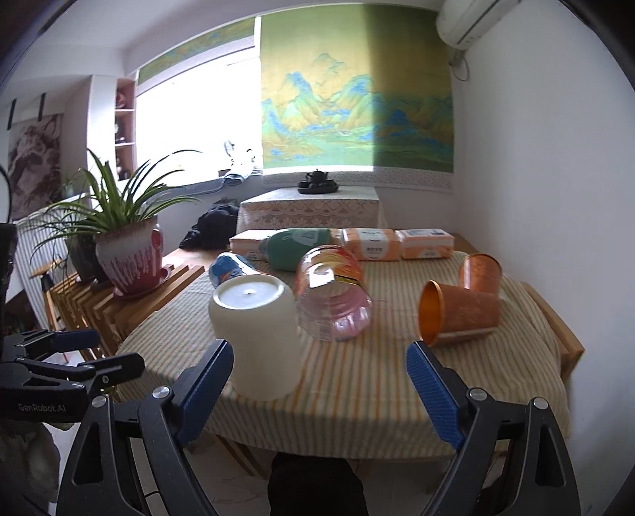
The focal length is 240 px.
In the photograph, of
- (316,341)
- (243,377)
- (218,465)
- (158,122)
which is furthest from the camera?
(158,122)

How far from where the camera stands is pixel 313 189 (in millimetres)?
1302

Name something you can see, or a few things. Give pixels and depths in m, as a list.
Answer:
- tabletop (357,397): 0.202 m

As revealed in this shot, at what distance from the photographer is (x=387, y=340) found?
27.0 centimetres

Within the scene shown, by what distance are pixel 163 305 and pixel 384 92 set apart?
1.836 m

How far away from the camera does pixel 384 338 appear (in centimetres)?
27.5

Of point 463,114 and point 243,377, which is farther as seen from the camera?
point 463,114

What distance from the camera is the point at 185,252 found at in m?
1.515

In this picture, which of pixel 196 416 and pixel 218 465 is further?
pixel 218 465

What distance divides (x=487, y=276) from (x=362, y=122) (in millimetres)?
1646

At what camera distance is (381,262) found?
0.472m

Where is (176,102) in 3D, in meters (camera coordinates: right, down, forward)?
(-1.721, -2.093, 2.029)

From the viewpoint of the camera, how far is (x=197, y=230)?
1654mm

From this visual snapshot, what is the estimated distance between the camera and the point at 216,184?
1870 mm

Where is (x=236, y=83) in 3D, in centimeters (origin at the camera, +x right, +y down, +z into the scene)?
(-87.8, -205.5, 191.9)

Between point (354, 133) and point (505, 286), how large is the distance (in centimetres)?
156.9

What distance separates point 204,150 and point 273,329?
2962 mm

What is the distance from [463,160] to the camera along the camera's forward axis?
1458 mm
